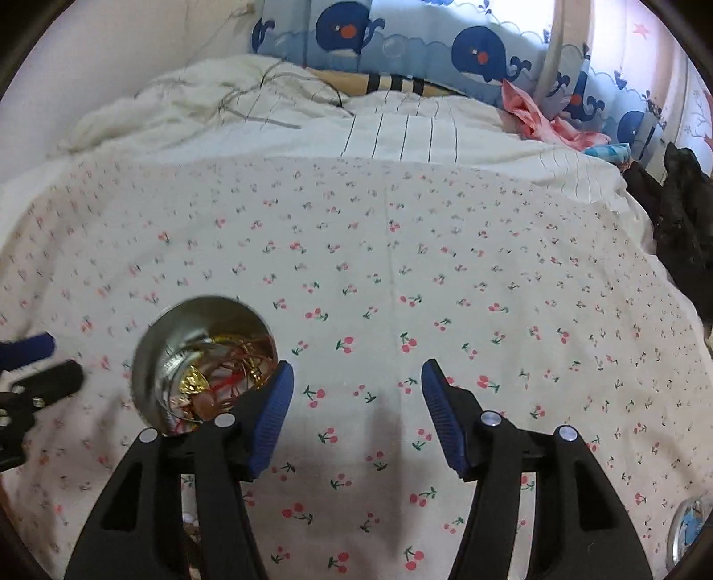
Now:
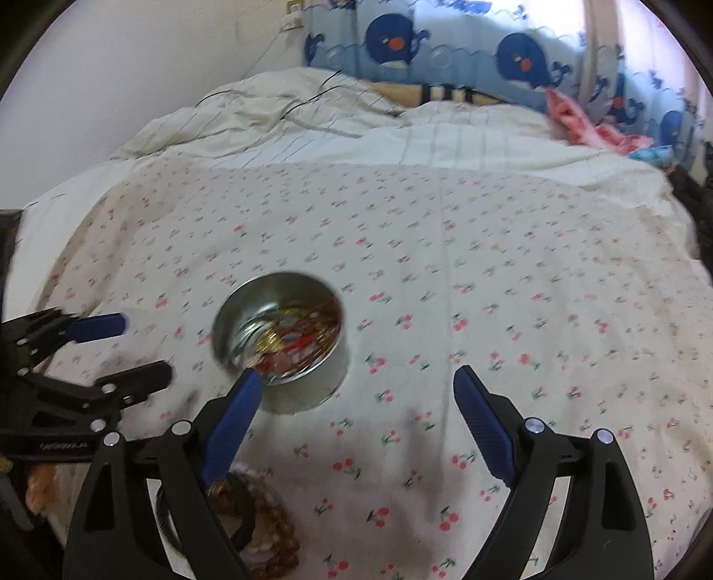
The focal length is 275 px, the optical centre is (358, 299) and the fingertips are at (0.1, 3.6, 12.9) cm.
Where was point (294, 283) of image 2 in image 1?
[222, 309]
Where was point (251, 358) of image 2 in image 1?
[176, 397]
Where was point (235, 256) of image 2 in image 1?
[161, 268]
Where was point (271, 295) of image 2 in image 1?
[199, 321]
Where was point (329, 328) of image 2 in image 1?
[263, 360]
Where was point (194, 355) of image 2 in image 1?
[121, 390]
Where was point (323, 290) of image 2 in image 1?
[252, 317]
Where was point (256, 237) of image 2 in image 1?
[184, 244]
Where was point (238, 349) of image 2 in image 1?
[166, 382]
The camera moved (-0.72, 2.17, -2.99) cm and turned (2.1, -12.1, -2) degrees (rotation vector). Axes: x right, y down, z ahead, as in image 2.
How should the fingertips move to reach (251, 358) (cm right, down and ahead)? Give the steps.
Same point in image 1: (176, 397)
Lens distortion: too large to triangulate
Depth ~ 19.8 cm
Right of the camera ~ -8.2 cm
Down from the camera ~ 4.6 cm
Offset = (right, down, depth) - fingertips = (-8.2, 4.6, 19.8) - (0.1, 3.6, 12.9) = (-8.3, 1.0, 6.9) cm
Between the fingers? no
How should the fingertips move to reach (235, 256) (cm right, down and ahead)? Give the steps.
Same point in image 1: (161, 268)
Lens distortion: too large to triangulate
Depth ~ 29.7 cm
Right of the camera ~ -14.3 cm
Down from the camera ~ -5.0 cm
Offset = (right, down, depth) - fingertips = (-14.3, -5.0, 29.7) - (0.1, 3.6, 12.9) = (-14.4, -8.6, 16.8) cm
Between the fingers? no
